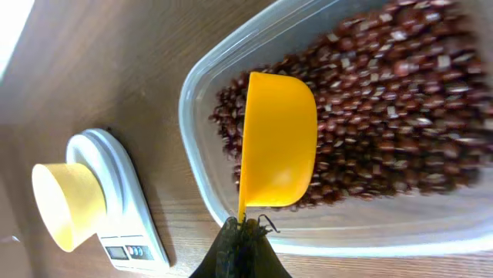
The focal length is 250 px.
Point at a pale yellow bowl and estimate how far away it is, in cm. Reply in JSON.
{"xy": [69, 196], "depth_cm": 28.9}
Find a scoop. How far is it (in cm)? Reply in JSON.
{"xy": [280, 128], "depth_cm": 9.6}
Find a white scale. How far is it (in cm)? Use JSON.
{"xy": [127, 235], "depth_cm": 35.0}
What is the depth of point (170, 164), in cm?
29.6
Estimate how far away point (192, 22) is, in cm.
23.5
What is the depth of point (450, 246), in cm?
9.3
